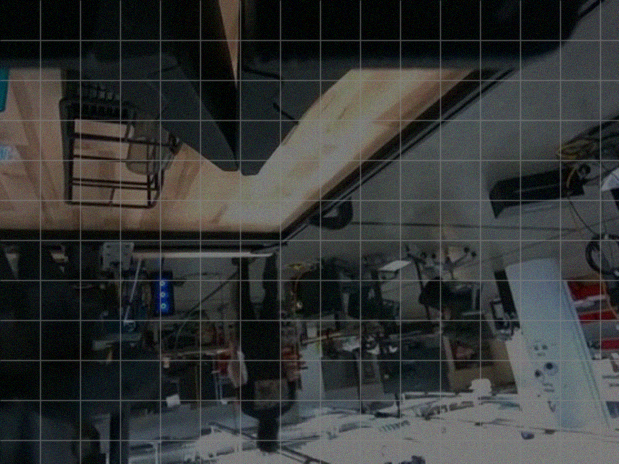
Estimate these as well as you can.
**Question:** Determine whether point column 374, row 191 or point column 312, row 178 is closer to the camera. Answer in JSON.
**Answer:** {"value": "point column 312, row 178"}

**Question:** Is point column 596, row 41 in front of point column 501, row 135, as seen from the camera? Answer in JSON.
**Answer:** {"value": true}

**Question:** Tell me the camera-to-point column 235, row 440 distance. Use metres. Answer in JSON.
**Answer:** {"value_m": 4.50}

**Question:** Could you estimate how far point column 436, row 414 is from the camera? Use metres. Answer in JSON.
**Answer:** {"value_m": 4.79}

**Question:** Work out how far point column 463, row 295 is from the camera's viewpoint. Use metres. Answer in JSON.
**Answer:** {"value_m": 3.71}

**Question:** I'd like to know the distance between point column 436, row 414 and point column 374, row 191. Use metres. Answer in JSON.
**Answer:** {"value_m": 3.38}

